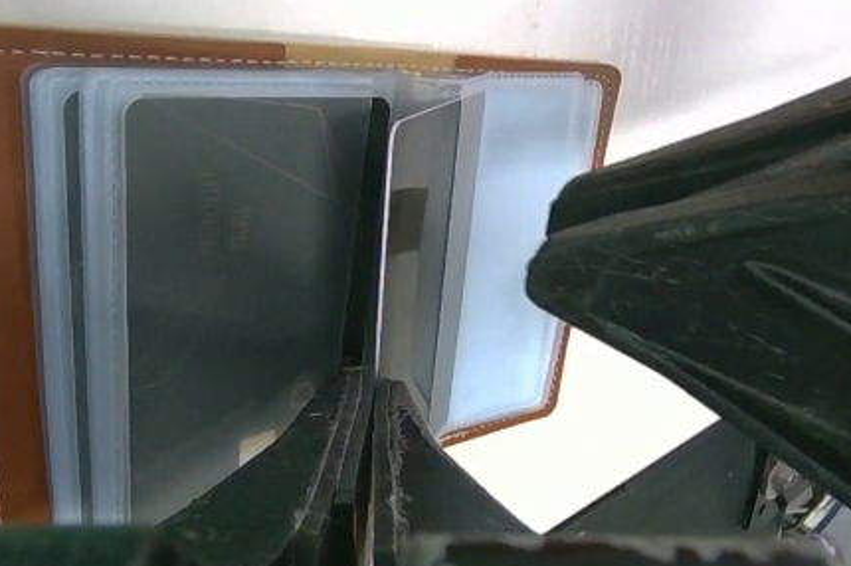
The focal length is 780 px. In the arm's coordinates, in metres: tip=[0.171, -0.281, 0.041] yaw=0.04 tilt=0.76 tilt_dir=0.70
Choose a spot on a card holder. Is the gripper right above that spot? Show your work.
Card holder: at (28, 246)
Spot straight below the gripper: (313, 338)
Offset right in the image ≈ -0.050 m
Offset up in the image ≈ 0.031 m
Image right, in the arm's axes = (cos(yaw), sin(yaw)) = (cos(0.04), sin(0.04)) = (0.999, 0.040)
Image up, in the arm's axes = (-sin(yaw), cos(yaw)) = (-0.040, 0.999)
Move = offset right × image right + offset up × image up = -0.050 × (0.999, 0.040) + 0.031 × (-0.040, 0.999) = (-0.051, 0.029) m
Target = tip + move = (0.171, -0.281) + (-0.051, 0.029) = (0.120, -0.252) m
Distance to move = √((-0.051)² + 0.029²) = 0.059 m
Lined up (within 0.02 m)? 0.059 ≥ 0.02, so no
